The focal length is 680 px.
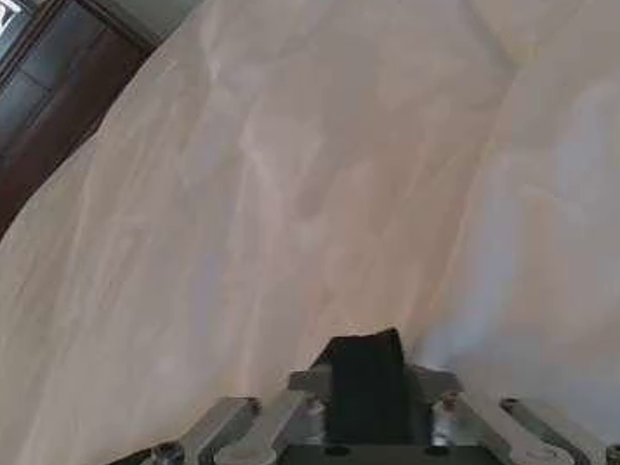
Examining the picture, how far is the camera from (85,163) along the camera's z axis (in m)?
1.171

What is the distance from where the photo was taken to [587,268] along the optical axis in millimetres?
207

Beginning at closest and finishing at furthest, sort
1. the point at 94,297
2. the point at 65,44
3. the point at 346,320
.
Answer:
the point at 346,320
the point at 94,297
the point at 65,44

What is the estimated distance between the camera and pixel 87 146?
1.307 meters

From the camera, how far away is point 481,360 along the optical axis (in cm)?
22.0

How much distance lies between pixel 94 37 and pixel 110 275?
7.607 ft

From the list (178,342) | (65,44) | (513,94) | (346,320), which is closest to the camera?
(513,94)

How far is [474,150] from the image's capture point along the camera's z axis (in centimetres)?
31.2

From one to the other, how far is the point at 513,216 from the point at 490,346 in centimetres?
4.8

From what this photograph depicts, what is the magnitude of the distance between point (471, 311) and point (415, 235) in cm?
7.9

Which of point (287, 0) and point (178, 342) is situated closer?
point (178, 342)

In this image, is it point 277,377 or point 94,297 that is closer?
point 277,377

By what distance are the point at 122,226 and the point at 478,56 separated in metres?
0.446

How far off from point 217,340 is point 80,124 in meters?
2.621

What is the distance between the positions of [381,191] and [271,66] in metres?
0.277

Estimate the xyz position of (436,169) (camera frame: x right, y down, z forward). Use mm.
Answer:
(61, -30, 325)

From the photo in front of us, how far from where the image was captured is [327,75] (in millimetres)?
489

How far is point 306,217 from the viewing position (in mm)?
397

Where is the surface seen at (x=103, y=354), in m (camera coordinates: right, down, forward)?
(-0.153, 0.091, 0.512)

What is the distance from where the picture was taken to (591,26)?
0.271 meters

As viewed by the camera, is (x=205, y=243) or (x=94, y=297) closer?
(x=205, y=243)

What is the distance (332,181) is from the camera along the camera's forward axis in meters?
0.395

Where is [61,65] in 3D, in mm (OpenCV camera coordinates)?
(-978, -662, 2712)
